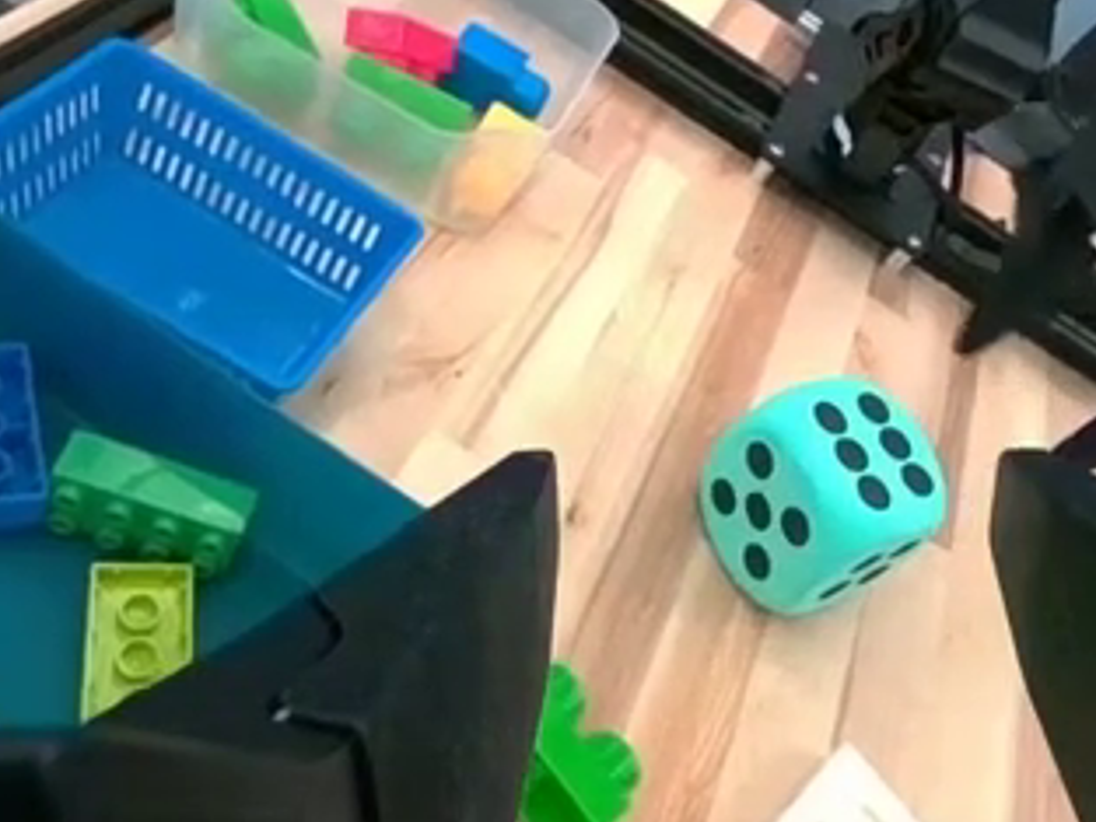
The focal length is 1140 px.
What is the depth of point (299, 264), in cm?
50.4
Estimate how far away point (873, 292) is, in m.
0.712
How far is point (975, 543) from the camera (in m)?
0.611
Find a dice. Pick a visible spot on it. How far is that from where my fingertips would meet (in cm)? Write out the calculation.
Where the fingertips would meet: at (795, 491), depth ≈ 11.0 cm
Dice: at (817, 487), depth ≈ 47.0 cm
Ahead = object depth - fingertip depth = 47.0 - 11.0 = 36.0 cm
Right of the fingertips ≈ 4.3 cm
Down from the fingertips ≈ 6.1 cm
Straight-line distance = √(ahead² + right² + down²) = √(36.0² + 4.3² + 6.1²) = 36.8 cm
